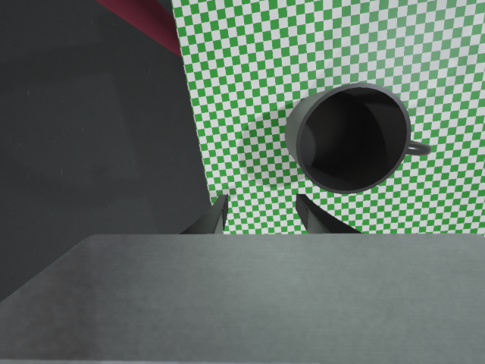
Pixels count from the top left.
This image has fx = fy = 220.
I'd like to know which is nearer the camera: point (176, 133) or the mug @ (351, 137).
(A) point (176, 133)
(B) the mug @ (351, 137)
(B) the mug @ (351, 137)
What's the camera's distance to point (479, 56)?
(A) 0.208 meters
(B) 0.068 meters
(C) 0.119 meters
(A) 0.208 meters
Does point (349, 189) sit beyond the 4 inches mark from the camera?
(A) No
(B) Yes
(B) Yes
